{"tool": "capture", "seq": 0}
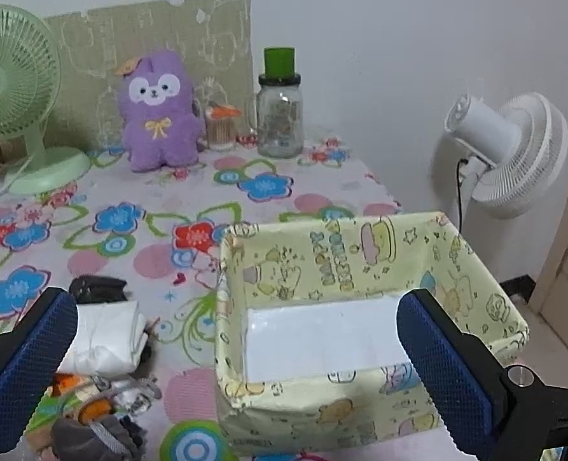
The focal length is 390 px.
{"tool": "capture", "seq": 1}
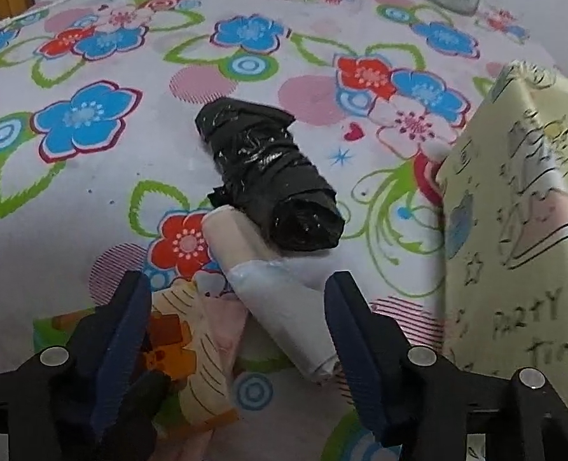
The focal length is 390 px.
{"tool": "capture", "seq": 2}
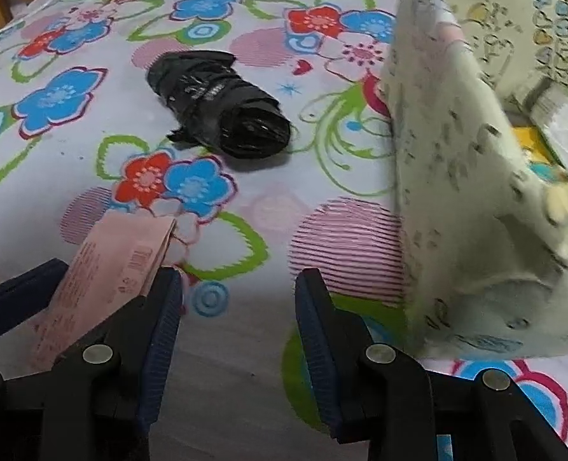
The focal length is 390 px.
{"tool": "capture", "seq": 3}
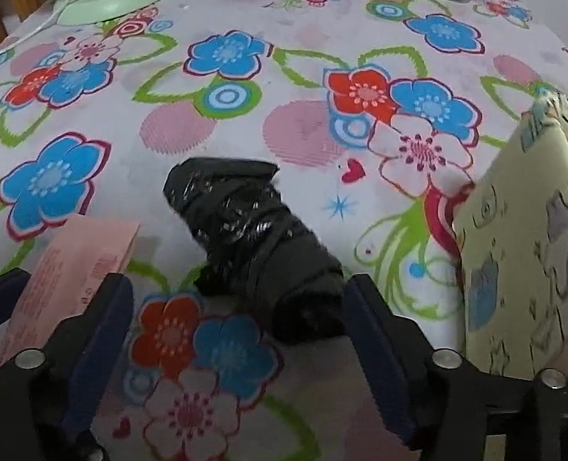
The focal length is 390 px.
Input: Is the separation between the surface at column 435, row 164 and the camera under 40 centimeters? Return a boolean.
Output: True
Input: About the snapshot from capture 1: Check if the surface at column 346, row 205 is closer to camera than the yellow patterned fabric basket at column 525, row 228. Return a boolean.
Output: False
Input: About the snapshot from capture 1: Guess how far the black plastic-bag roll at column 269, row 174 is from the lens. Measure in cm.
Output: 18.9 centimeters.
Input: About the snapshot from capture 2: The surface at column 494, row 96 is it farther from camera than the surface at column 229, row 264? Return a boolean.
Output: False
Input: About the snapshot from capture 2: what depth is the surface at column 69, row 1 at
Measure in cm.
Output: 40.8 centimeters.
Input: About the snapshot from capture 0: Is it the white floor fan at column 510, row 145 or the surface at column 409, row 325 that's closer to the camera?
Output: The surface at column 409, row 325.
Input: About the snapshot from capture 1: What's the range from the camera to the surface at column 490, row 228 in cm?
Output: 14.4 centimeters.
